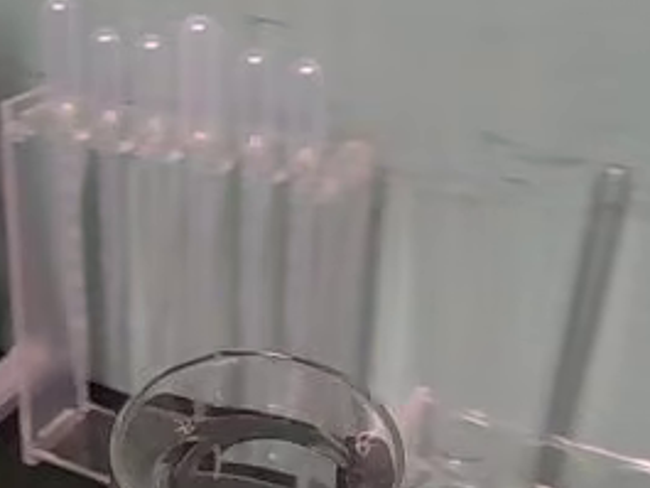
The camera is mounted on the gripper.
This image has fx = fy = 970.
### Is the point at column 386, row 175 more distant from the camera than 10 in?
yes

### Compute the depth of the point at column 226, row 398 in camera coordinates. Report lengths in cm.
It's 16.6 cm away.

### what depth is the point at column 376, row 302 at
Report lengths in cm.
The point at column 376, row 302 sits about 44.9 cm away.

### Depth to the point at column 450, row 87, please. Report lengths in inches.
It's roughly 15.5 in from the lens.

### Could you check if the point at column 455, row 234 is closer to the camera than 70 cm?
yes

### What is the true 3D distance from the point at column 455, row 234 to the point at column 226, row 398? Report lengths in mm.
It's about 266 mm.

